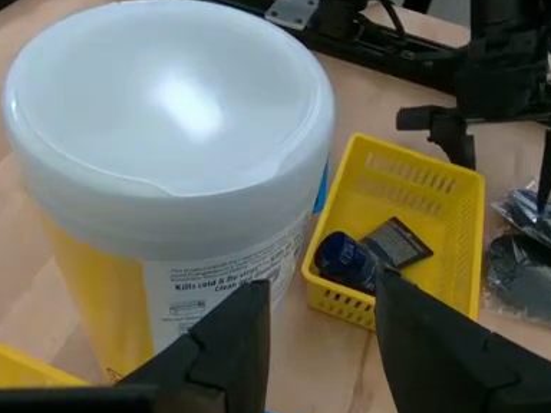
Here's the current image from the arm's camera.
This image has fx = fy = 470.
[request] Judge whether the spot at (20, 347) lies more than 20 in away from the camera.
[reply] No.
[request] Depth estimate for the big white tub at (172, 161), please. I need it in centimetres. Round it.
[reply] Roughly 13 cm.
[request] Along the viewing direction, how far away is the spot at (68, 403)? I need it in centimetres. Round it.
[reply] Approximately 4 cm.
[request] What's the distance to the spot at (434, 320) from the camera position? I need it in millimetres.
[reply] The spot at (434, 320) sits about 79 mm away.
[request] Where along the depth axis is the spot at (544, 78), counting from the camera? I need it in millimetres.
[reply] Estimated at 341 mm.
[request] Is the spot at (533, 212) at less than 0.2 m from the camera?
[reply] No.
